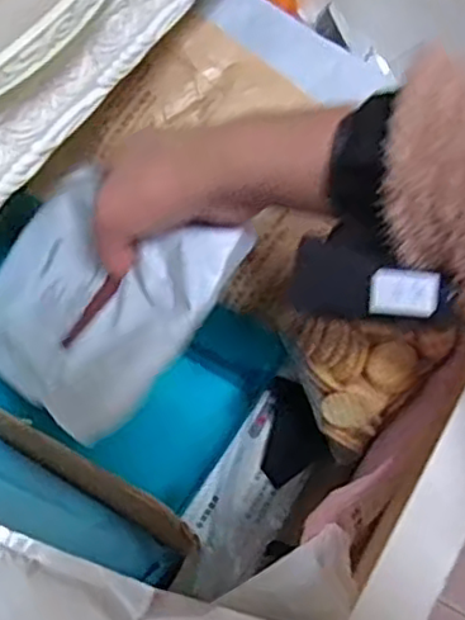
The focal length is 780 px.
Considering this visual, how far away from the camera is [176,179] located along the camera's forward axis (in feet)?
1.154

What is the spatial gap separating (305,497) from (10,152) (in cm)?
26.8

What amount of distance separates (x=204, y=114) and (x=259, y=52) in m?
0.063

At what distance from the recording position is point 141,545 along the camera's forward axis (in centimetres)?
39.7

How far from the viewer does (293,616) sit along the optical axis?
0.367 m

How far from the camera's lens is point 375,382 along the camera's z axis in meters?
0.439

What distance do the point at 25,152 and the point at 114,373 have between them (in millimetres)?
113

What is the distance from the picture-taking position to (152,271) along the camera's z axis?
41.5cm

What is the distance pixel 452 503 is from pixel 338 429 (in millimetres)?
135

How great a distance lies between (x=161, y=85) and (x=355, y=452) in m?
0.276

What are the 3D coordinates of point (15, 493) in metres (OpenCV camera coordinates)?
(-0.109, 0.093, 0.394)

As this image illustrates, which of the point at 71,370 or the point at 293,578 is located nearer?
the point at 293,578

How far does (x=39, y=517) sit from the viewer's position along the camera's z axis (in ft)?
1.287

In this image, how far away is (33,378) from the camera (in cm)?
42.9

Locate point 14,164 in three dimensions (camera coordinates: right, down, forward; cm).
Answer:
(-10.2, -6.8, 38.3)

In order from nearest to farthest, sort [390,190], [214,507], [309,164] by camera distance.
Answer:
[390,190] → [309,164] → [214,507]

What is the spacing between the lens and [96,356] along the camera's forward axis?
409mm

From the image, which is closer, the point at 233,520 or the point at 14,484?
the point at 14,484

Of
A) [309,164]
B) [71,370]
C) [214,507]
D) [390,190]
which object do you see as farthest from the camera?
[214,507]

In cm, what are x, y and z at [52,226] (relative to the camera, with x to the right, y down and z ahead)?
(-10.6, -4.8, 47.4)

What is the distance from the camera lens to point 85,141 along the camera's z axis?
0.552 m

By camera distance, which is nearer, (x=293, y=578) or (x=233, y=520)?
(x=293, y=578)

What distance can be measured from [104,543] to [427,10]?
40.5 centimetres
